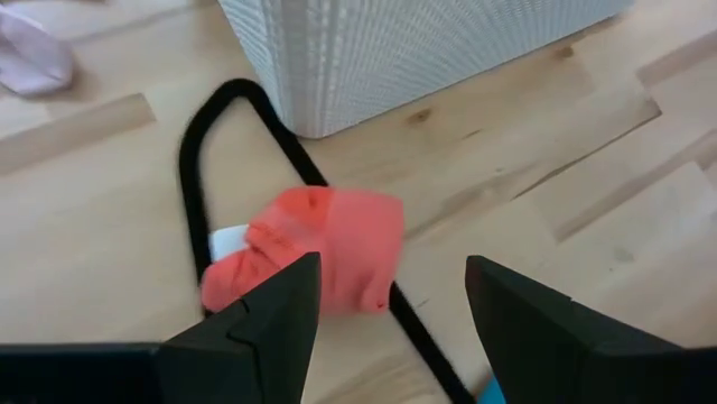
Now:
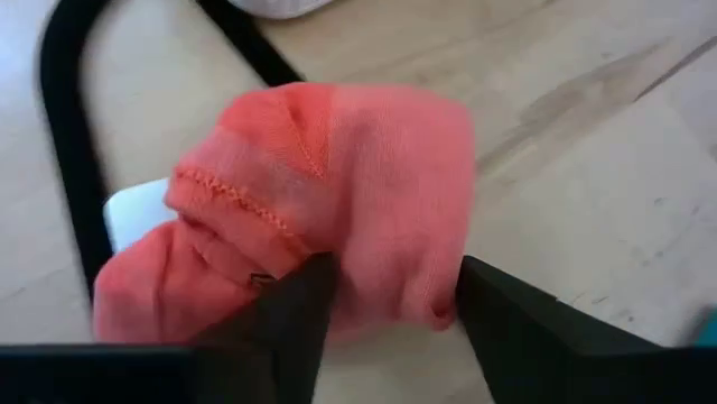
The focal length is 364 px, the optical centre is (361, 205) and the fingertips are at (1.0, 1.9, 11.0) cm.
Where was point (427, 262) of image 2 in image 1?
[373, 282]
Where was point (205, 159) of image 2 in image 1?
[264, 219]
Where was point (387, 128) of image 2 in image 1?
[357, 214]
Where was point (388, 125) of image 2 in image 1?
[358, 212]
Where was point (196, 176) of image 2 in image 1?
[259, 227]
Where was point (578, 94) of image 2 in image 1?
[478, 194]
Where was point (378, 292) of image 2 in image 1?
[347, 294]
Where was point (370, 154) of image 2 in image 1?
[346, 225]
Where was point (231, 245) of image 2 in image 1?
[270, 261]
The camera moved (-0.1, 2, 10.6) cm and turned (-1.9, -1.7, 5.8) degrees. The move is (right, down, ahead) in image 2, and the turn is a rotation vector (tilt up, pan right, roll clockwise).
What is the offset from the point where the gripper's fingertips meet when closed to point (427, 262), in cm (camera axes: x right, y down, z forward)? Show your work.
In image 1: (373, 282)
Lens distortion: small
Without the rotation = (373, 282) rotated by (1.9, 1.7, -5.8) degrees = (391, 267)
Disparity in x = 391 - 427 = -36 px
Pixels from centre = 391 - 361 = 30 px
Depth = (focal length × move right - pixels from centre × move ahead) / disparity = (364 × (-0.1) - 30 × 10.6) / (-36) = (-36.4 - 318) / (-36) = -354.4 / (-36) = 9.8 cm
Right of the camera = (x - centre x) × depth / focal length = (427 - 361) × 9.8 / 364 = 1.8 cm
Down from the camera = (y - centre y) × depth / focal length = (262 - 205) × 9.8 / 364 = 1.5 cm
Offset = (right, down, depth) - fingertips = (1.8, 1.5, 9.8) - (1.0, 1.9, 11.0) = (0.8, -0.4, -1.2) cm
Between the fingers? yes
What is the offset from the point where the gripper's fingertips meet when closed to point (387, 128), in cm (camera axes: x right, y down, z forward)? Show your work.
In image 1: (357, 214)
Lens distortion: small
Without the rotation = (357, 214) rotated by (1.9, 1.7, -5.8) degrees = (368, 202)
Disparity in y = 202 - 128 = 74 px
Pixels from centre = 202 - 205 = -3 px
Depth = (focal length × move down - pixels from centre × move ahead) / disparity = (364 × 2 - (-3) × 10.6) / 74 = (728 - (-31.8)) / 74 = 759.8 / 74 = 10.3 cm
Right of the camera = (x - centre x) × depth / focal length = (387 - 361) × 10.3 / 364 = 0.7 cm
Down from the camera = (y - centre y) × depth / focal length = (128 - 205) × 10.3 / 364 = -2.2 cm
Offset = (right, down, depth) - fingertips = (0.7, -2.2, 10.3) - (1.0, 1.9, 11.0) = (-0.3, -4.1, -0.7) cm
Between the fingers? no
